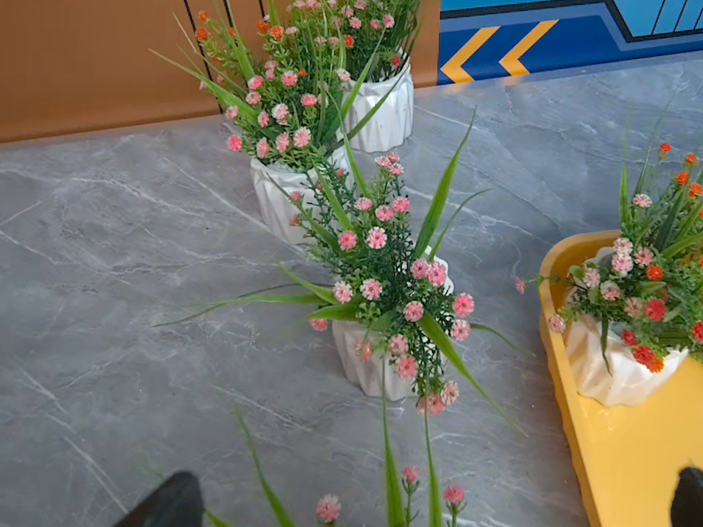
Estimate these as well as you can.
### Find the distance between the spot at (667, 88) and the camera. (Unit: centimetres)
56.4 cm.

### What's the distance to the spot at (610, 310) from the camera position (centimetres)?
26.6 cm.

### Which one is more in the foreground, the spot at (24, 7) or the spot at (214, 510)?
The spot at (214, 510).

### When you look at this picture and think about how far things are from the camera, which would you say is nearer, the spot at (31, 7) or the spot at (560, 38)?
The spot at (31, 7).

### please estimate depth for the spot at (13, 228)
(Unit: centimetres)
51.4 cm.

